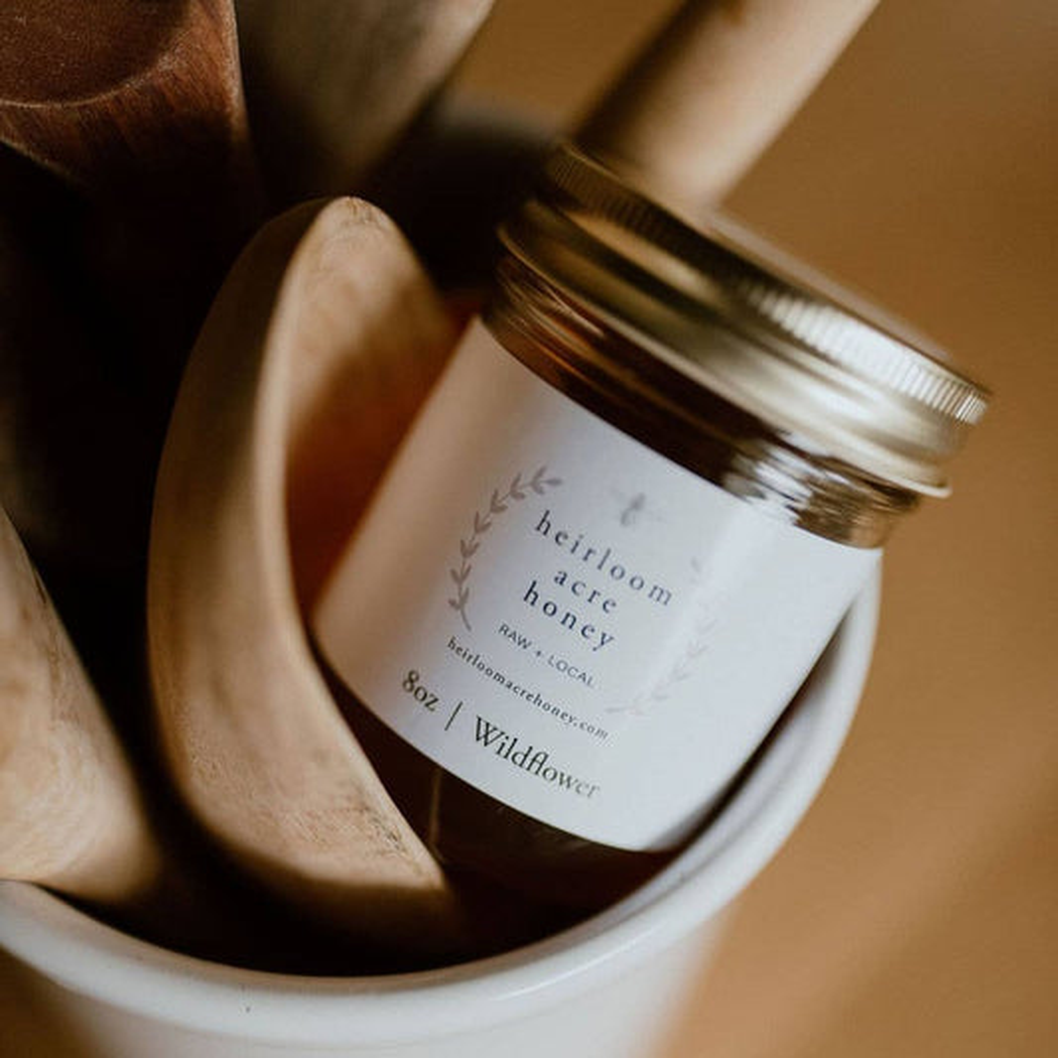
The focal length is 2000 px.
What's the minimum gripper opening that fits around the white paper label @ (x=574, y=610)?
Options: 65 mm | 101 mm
65 mm
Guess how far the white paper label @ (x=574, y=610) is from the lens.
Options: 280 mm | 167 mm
280 mm
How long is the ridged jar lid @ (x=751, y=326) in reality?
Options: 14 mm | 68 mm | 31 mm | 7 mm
68 mm
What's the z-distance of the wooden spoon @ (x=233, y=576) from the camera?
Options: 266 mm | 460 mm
266 mm
